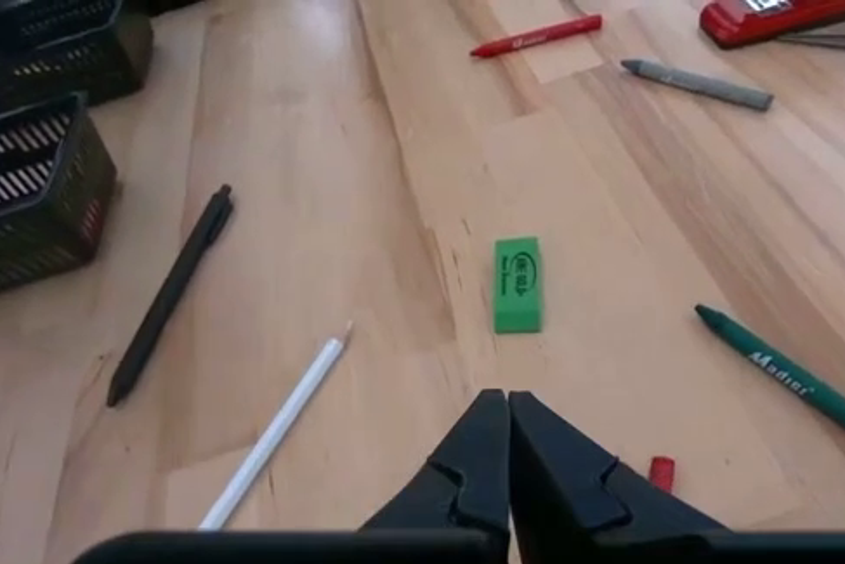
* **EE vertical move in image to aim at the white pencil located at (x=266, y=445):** Down.
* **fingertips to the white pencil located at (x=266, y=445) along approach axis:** 4 inches.
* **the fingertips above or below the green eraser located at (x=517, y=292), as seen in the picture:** Below.
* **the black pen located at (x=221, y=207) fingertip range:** 11 inches.
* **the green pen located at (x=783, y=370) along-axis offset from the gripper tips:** 3 inches.
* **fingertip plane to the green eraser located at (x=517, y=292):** 5 inches.
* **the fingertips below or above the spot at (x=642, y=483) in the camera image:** Above.
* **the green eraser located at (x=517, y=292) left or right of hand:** Right.
